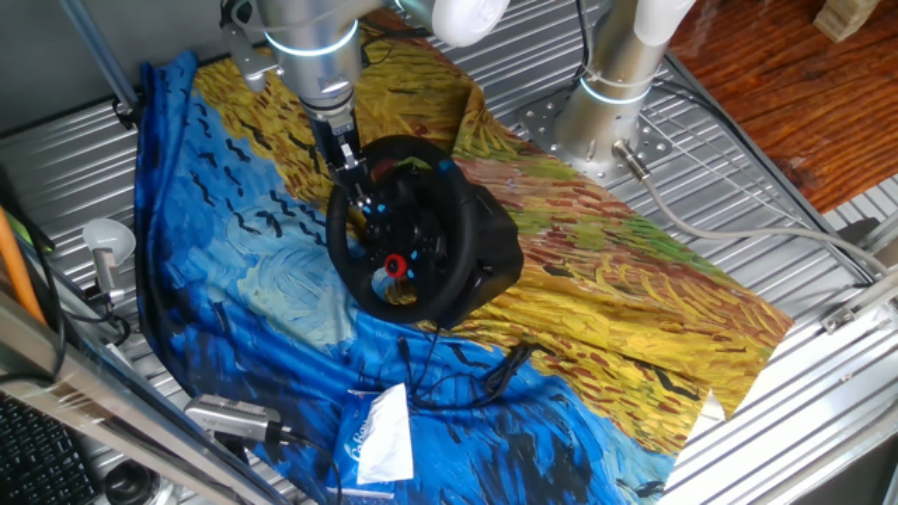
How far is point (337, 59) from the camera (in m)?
0.695
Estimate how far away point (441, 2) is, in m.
0.606
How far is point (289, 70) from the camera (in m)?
0.704
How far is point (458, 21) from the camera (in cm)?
61.6
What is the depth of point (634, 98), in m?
1.074
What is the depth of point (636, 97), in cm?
107.3
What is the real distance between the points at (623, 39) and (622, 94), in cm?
11.2
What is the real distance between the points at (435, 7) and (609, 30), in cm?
45.4
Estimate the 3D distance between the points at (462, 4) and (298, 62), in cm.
19.8
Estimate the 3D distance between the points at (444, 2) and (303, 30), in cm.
14.6
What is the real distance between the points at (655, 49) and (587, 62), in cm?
11.7
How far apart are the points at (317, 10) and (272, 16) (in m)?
0.047
